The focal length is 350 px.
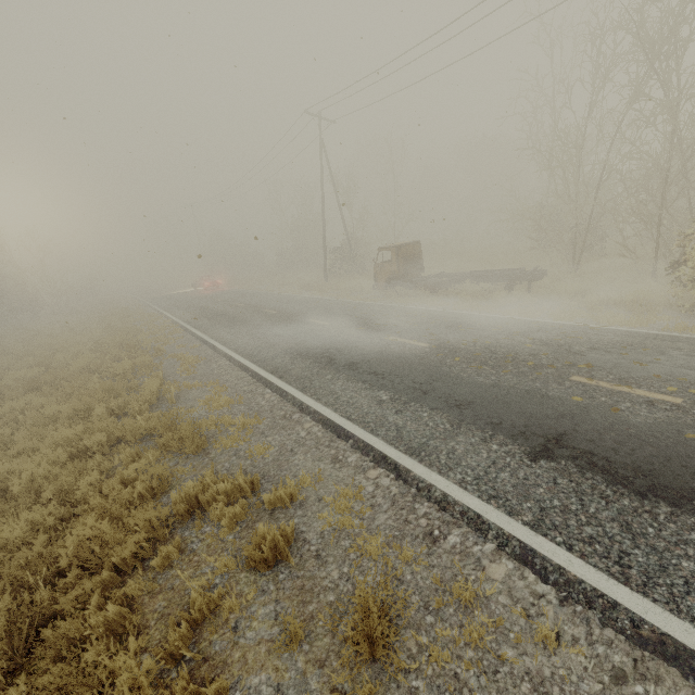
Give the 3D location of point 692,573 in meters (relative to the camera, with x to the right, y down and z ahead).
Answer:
(2.92, 1.92, 2.94)

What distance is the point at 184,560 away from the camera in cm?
411

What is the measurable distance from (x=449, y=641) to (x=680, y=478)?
3.15 meters

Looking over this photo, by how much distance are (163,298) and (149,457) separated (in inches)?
1286

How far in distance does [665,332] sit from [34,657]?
11852 mm

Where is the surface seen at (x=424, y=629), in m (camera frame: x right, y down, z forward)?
(0.67, 2.45, 3.03)

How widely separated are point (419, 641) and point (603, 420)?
13.0ft

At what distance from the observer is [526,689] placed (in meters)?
2.55

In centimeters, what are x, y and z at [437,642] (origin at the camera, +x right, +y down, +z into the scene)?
(75, 248, 292)

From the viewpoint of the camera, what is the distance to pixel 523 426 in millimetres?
5203

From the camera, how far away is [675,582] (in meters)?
2.91

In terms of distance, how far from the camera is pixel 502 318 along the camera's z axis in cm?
1084

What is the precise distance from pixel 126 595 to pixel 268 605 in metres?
1.65

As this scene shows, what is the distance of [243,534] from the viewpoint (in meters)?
4.35

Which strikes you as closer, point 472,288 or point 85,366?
point 85,366

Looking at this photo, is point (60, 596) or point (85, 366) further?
point (85, 366)

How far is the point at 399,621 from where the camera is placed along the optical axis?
3.12 metres

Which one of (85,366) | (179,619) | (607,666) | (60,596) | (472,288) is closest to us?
(607,666)

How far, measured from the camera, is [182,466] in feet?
19.7

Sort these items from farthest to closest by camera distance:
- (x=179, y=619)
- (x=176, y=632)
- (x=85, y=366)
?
(x=85, y=366) > (x=179, y=619) > (x=176, y=632)

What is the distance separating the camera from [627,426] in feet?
15.7

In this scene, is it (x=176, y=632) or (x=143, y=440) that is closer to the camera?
(x=176, y=632)

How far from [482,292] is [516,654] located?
13.4 meters
